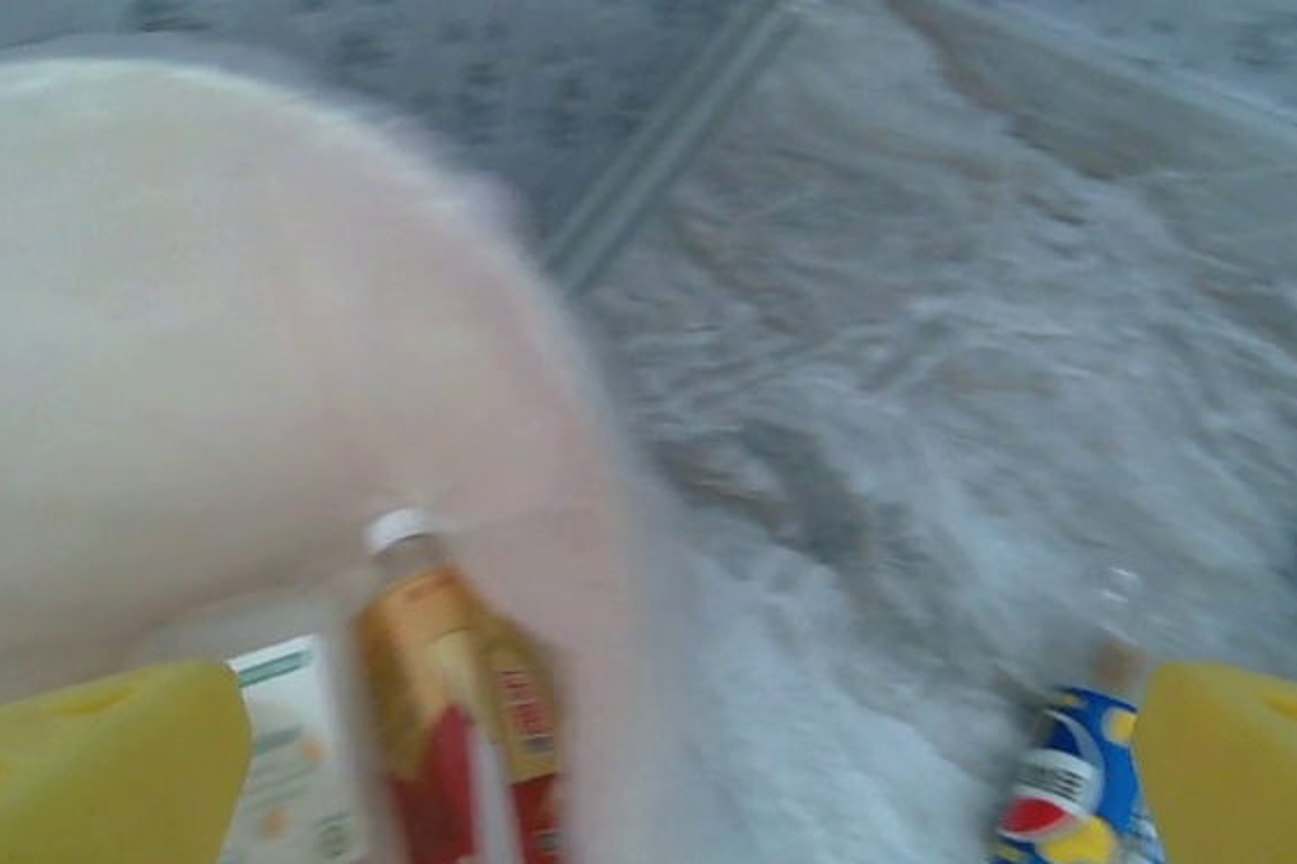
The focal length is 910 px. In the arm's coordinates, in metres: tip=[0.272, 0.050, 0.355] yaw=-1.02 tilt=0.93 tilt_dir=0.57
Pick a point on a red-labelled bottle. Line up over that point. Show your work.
Red-labelled bottle: at (455, 730)
Spot straight below the gripper: (708, 815)
Gap right in the image ≈ -0.094 m
Gap up in the image ≈ 0.026 m
Image right, in the arm's axes = (cos(yaw), sin(yaw)) = (cos(-1.02), sin(-1.02)) = (0.523, -0.852)
Image up, in the arm's axes = (-sin(yaw), cos(yaw)) = (0.852, 0.523)
Move = gap right × image right + gap up × image up = -0.094 × (0.523, -0.852) + 0.026 × (0.852, 0.523) = (-0.027, 0.094) m
Goal = tip + move = (0.272, 0.050) + (-0.027, 0.094) = (0.245, 0.144) m
Distance to move = √((-0.027)² + 0.094²) = 0.098 m
Lined up already (within 0.02 m)? 0.098 ≥ 0.02, so no
